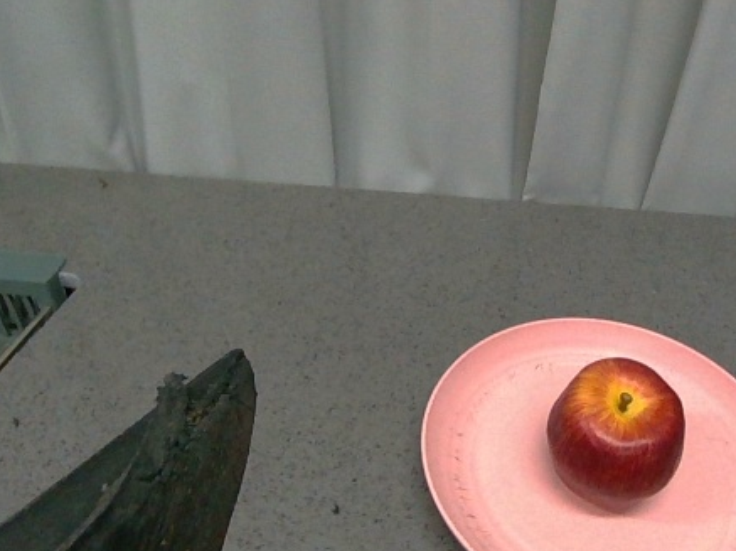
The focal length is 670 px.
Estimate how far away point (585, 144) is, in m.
0.690
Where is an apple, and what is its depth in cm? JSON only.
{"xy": [613, 428], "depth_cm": 37.0}
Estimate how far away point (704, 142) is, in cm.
67.2
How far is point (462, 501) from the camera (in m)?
0.395
